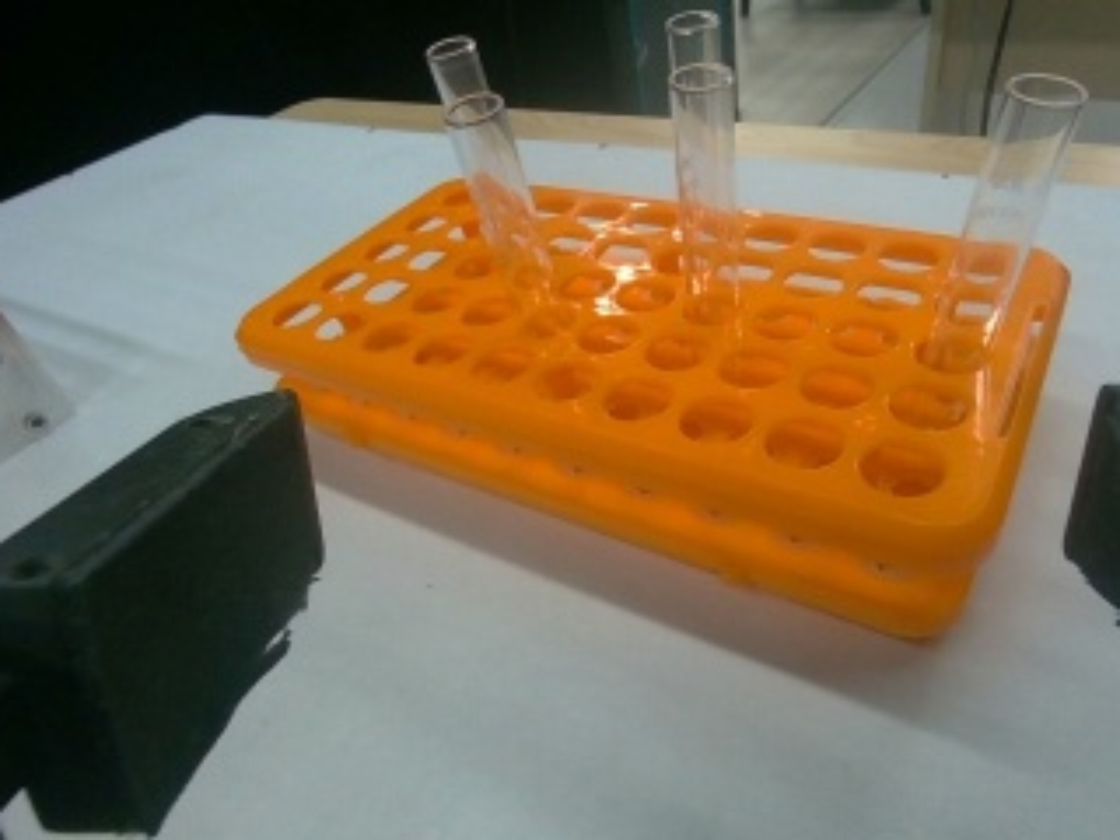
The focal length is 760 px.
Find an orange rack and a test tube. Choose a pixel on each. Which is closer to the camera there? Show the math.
Orange rack: pixel (764, 446), depth: about 17.9 cm
Test tube: pixel (1048, 96), depth: about 15.3 cm
Depths: 15.3 < 17.9
Answer: test tube
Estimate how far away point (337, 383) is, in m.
0.23
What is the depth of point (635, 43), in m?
1.57
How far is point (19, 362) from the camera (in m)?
0.29
